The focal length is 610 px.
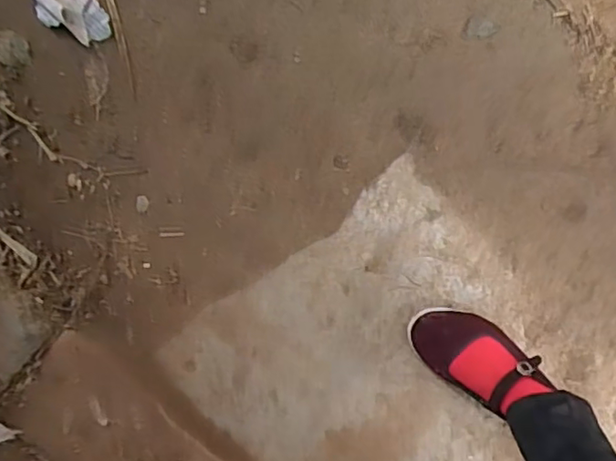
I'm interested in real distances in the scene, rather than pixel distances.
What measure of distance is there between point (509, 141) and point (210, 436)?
56.8 centimetres

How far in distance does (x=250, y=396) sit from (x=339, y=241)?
0.249 m

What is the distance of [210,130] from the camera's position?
826 mm

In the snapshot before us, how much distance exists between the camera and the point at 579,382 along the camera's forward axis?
2.571 feet

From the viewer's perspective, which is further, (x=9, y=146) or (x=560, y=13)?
(x=9, y=146)

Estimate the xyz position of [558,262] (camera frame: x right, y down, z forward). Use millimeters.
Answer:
(326, 42, 775)

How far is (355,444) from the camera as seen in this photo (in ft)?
2.688

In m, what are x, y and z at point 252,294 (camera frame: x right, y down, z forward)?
(-0.076, 0.089, 0.835)

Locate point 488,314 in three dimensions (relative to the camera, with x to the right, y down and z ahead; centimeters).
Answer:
(24.0, 11.2, 79.4)

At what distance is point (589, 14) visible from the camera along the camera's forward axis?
76.6 centimetres

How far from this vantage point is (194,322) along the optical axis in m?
0.850

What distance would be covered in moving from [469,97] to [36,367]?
69.6cm

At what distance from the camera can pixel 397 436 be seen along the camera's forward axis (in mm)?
815

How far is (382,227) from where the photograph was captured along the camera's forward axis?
31.82 inches

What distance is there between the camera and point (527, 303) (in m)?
0.786

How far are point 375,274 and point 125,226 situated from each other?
34.9 centimetres

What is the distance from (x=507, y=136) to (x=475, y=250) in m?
0.156

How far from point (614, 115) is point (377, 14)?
332mm

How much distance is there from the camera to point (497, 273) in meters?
0.790
